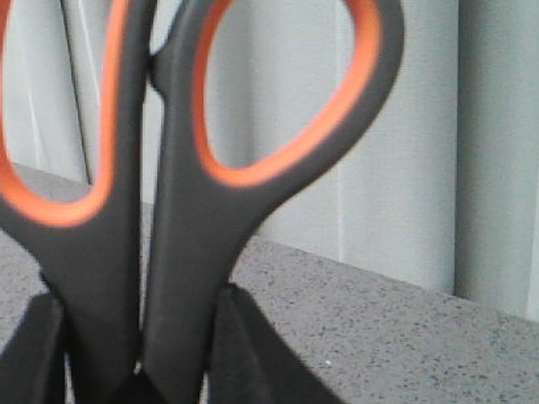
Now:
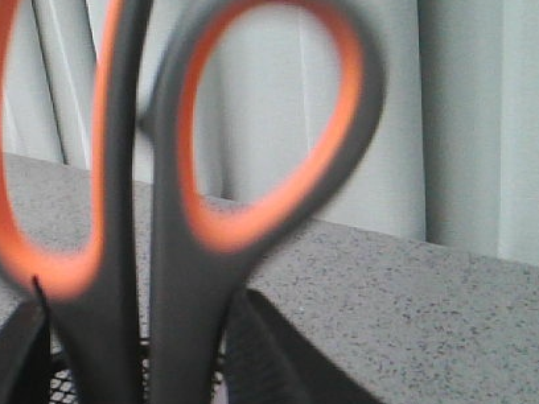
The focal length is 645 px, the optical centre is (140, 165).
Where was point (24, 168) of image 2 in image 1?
[48, 186]
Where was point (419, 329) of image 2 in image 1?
[447, 393]
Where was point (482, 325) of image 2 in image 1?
[511, 393]
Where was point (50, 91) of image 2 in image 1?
[78, 111]
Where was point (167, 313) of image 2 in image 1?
moved
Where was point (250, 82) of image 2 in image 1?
[281, 118]
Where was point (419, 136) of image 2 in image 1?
[452, 189]
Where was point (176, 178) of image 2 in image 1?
moved
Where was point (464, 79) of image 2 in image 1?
[501, 136]
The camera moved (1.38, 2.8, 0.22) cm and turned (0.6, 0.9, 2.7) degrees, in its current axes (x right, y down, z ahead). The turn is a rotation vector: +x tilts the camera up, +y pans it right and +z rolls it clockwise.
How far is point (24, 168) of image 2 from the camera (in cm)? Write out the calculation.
In image 1: (48, 186)
Lens distortion: small
With the camera's turn undone = (48, 186) rotated by (-0.6, -0.9, -2.7) degrees = (39, 197)
Disparity in y = 197 - 168 = 29 px
Pixels from centre = 197 - 165 = 32 px
Depth = (focal length * move down - pixels from centre * move ahead) / disparity = (645 * 2.8 - 32 * 0.22) / 29 = (1806 - 7.04) / 29 = 1798.96 / 29 = 62.0 cm
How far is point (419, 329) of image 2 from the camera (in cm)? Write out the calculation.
In image 1: (447, 393)
Lens distortion: small
With the camera's turn undone = (447, 393) rotated by (-0.6, -0.9, -2.7) degrees = (446, 384)
Disparity in y = 384 - 329 = 55 px
Pixels from centre = 384 - 165 = 219 px
Depth = (focal length * move down - pixels from centre * move ahead) / disparity = (645 * 2.8 - 219 * 0.22) / 55 = (1806 - 48.18) / 55 = 1757.82 / 55 = 32.0 cm
